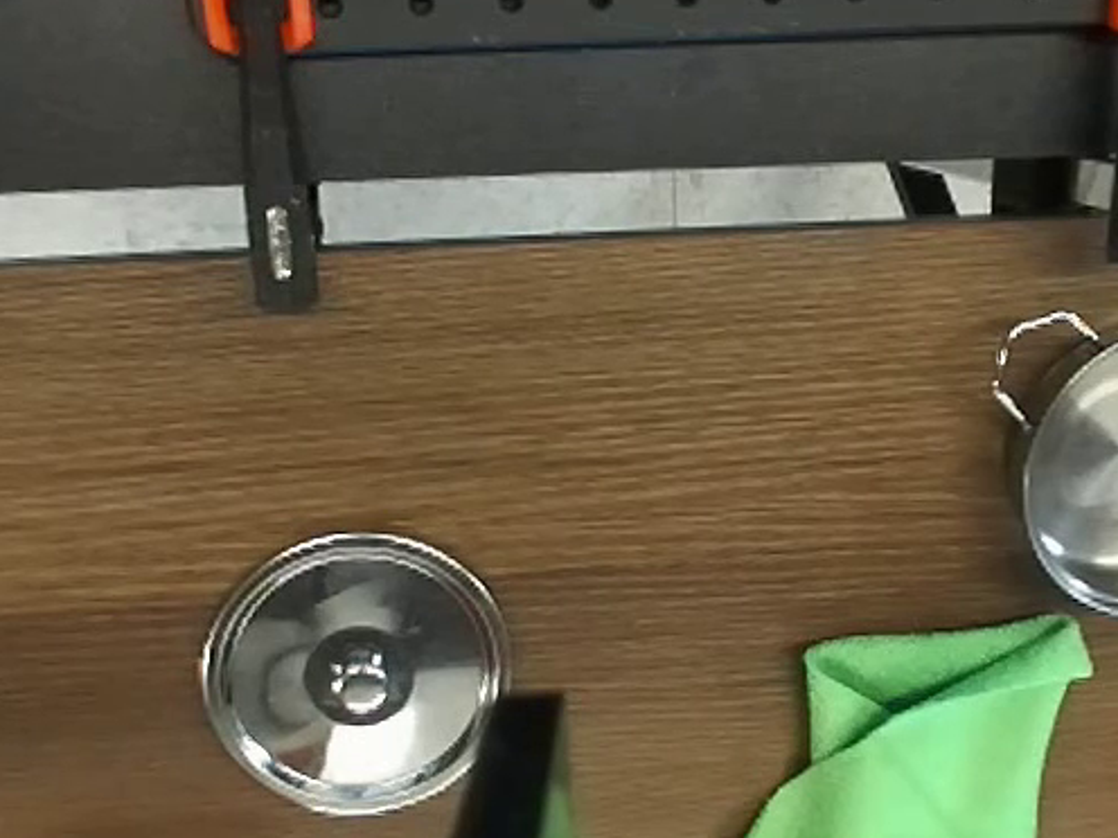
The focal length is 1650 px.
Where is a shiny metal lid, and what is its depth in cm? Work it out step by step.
Pixel: (357, 634)
Edges: (290, 796), (416, 544)
Span in pixels = sqrt((416 - 290)^2 + (796 - 544)^2) = 282 px
Real span: about 9.5 cm
Distance = focal length * real span / span in pixels = 1650 * 9.5 / 282 = 55.6 cm
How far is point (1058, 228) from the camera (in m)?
0.53
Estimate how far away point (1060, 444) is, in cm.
53.7
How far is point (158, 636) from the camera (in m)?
0.52
